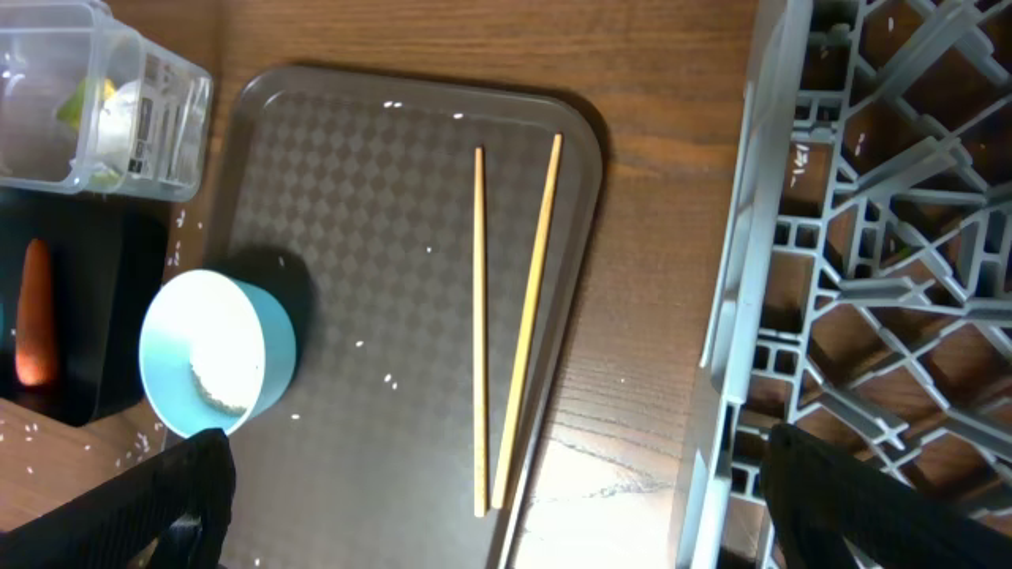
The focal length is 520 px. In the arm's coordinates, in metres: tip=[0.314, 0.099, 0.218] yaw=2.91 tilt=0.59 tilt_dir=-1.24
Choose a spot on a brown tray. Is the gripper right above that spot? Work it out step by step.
Brown tray: pixel (345, 190)
Spot straight below the gripper: (628, 362)
Gap right in the image ≈ -0.202 m
Gap up in the image ≈ 0.119 m
Image right, in the arm's axes = (cos(yaw), sin(yaw)) = (cos(2.91), sin(2.91)) = (-0.973, 0.230)
Image up, in the arm's axes = (-sin(yaw), cos(yaw)) = (-0.230, -0.973)
Move = gap right * image right + gap up * image up = -0.202 * (-0.973, 0.230) + 0.119 * (-0.230, -0.973) = (0.169, -0.162) m
Goal = tip + move = (0.314, 0.099) + (0.169, -0.162) = (0.483, -0.063) m
Length of the move = sqrt(0.169^2 + (-0.162)^2) = 0.234 m
Lined up (within 0.02 m)? 0.234 >= 0.02, so no
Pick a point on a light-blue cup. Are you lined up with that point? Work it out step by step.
Light-blue cup: pixel (206, 301)
Spot straight below the gripper: (628, 362)
Gap right in the image ≈ -0.315 m
Gap up in the image ≈ 0.037 m
Image right, in the arm's axes = (cos(yaw), sin(yaw)) = (cos(2.91), sin(2.91)) = (-0.973, 0.230)
Image up, in the arm's axes = (-sin(yaw), cos(yaw)) = (-0.230, -0.973)
Move = gap right * image right + gap up * image up = -0.315 * (-0.973, 0.230) + 0.037 * (-0.230, -0.973) = (0.298, -0.108) m
Goal = tip + move = (0.314, 0.099) + (0.298, -0.108) = (0.612, -0.009) m
Length of the move = sqrt(0.298^2 + (-0.108)^2) = 0.317 m
Lined up (within 0.02 m)? 0.317 >= 0.02, so no
